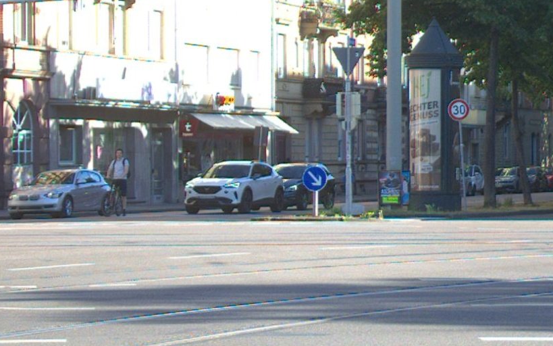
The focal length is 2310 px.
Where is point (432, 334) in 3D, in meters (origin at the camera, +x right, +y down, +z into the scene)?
(1.18, 1.21, 17.41)

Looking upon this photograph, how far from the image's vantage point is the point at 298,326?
59.3 feet

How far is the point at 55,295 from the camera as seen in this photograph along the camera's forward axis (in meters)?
21.4

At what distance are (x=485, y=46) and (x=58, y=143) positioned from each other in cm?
1454

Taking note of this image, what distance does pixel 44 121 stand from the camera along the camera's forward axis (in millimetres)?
75889

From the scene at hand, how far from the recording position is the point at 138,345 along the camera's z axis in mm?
16298

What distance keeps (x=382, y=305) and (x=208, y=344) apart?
4070mm

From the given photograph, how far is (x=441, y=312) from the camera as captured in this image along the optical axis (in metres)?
19.4

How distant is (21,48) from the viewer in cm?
7408

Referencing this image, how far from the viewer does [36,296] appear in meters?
21.3

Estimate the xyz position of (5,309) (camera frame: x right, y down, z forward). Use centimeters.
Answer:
(-225, 113, 1944)

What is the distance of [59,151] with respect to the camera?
7669 centimetres

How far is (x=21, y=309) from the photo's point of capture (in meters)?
19.5

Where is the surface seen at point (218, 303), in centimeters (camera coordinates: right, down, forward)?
(-51, 114, 2032)
